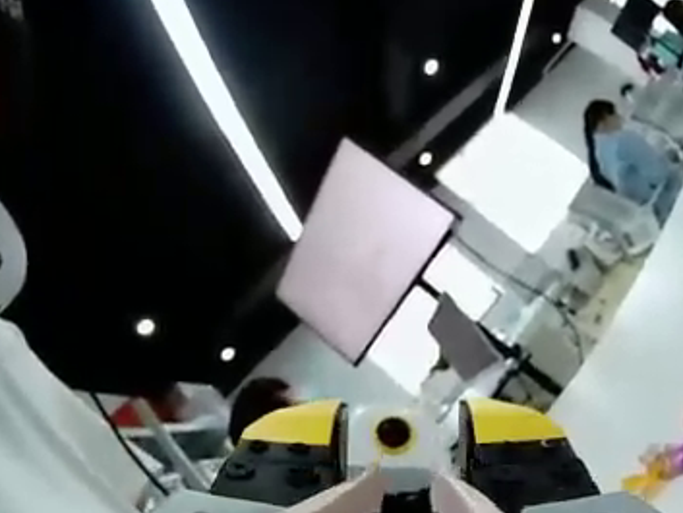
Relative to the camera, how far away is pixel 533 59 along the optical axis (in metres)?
5.068

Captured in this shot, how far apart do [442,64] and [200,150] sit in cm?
263.7

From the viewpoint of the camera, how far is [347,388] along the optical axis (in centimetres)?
469.5

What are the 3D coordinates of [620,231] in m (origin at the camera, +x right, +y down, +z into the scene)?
(1.544, -0.107, 1.906)

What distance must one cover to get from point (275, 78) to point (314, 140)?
835 millimetres

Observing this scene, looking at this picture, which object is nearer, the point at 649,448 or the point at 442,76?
the point at 649,448

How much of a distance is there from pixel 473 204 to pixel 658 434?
5178 millimetres

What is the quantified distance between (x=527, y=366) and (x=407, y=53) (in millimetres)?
3245

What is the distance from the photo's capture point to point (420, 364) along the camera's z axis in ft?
14.967

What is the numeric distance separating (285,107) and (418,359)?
3.105 m

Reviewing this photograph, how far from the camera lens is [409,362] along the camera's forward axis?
15.098 ft

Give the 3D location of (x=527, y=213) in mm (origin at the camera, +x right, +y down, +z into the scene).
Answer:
(2430, -531, 4973)

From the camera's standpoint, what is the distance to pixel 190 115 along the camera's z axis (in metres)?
2.550

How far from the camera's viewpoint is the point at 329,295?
1.208m

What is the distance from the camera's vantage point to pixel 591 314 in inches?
147.20

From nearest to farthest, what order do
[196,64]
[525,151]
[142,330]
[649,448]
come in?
[649,448]
[196,64]
[142,330]
[525,151]

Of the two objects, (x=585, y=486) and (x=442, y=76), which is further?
(x=442, y=76)

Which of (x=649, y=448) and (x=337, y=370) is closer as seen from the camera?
(x=649, y=448)

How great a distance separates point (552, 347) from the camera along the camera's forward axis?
85.51 inches

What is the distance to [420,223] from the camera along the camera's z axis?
0.949 m

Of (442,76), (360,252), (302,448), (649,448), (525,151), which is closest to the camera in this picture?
(302,448)

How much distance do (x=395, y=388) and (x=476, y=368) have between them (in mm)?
3719

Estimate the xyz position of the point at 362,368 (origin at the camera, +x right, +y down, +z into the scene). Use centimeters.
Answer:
(22.5, 133.4, 473.8)
